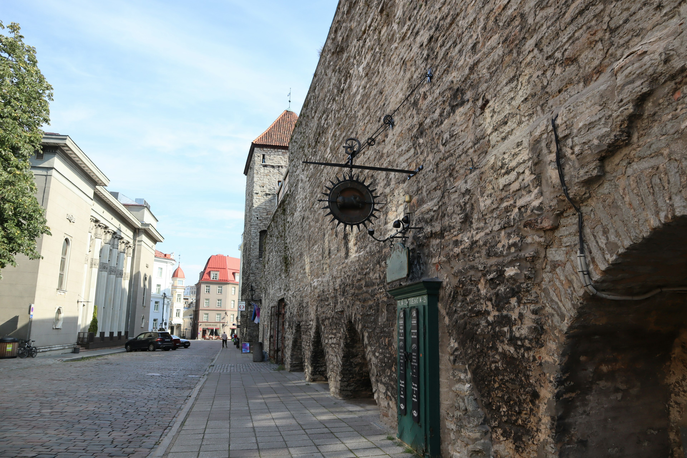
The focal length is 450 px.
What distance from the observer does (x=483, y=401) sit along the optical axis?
3.76 m

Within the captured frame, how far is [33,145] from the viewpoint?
15.2 metres

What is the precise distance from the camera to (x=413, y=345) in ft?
15.6

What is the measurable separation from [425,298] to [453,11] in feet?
9.69

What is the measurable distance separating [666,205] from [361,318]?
5362 millimetres

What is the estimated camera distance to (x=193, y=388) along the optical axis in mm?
10406

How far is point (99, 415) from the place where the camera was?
6992 millimetres

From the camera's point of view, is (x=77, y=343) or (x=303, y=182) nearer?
(x=303, y=182)

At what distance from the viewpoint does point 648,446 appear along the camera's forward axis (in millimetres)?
3133

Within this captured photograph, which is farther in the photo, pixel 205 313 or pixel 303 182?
pixel 205 313

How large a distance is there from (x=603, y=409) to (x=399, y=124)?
4152 mm

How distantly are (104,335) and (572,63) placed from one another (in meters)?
33.1

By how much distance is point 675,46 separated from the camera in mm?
2193

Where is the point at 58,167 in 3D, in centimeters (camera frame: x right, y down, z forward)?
(-1344, -290, 2105)

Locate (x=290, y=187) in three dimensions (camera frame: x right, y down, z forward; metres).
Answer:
(-1.90, -1.49, 15.96)

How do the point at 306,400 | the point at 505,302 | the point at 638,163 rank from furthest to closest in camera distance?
1. the point at 306,400
2. the point at 505,302
3. the point at 638,163

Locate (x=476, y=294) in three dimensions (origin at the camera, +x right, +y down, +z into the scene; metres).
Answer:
(1.17, 0.58, 3.93)

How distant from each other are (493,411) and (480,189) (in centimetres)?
185

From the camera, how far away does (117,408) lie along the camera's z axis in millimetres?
7664

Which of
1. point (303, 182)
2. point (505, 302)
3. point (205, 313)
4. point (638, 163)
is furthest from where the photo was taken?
point (205, 313)

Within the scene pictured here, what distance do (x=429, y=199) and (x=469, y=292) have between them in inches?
51.7

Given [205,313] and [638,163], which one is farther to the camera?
[205,313]

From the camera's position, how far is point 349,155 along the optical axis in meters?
7.76
